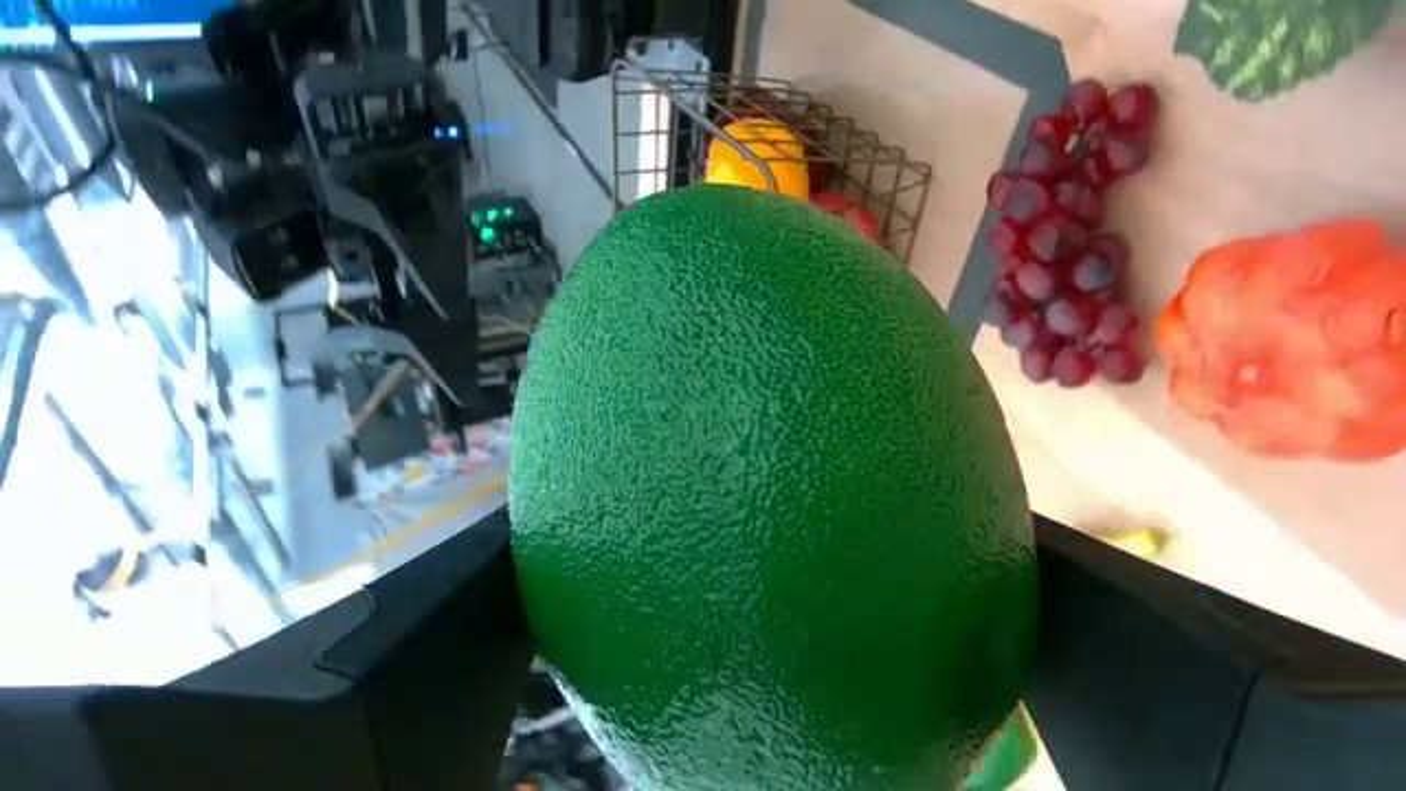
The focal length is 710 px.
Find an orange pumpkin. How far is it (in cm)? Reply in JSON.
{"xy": [1281, 321], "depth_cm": 21.1}
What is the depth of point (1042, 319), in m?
0.321
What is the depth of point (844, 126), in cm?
45.7
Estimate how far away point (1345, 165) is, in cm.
23.2
